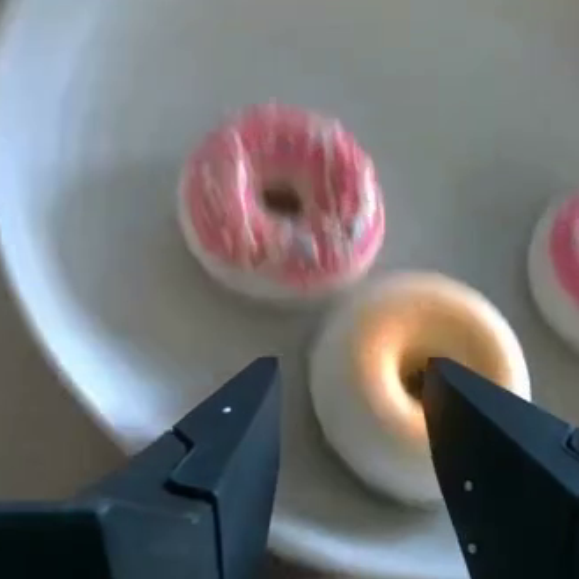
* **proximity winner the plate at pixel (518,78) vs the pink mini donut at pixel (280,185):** pink mini donut
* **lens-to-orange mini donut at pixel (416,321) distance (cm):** 12.9
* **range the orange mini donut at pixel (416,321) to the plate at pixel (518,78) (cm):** 9.9
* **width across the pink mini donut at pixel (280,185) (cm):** 4.8
